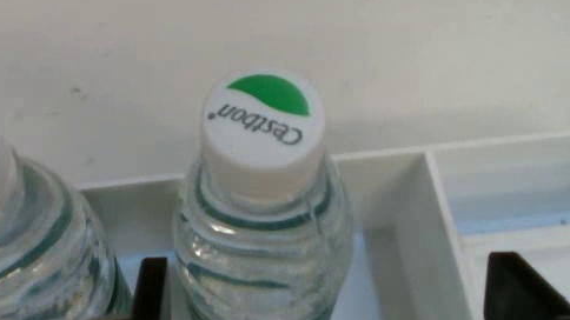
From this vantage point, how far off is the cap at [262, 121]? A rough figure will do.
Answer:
around 7 inches
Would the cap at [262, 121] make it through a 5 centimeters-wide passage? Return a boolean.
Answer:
true
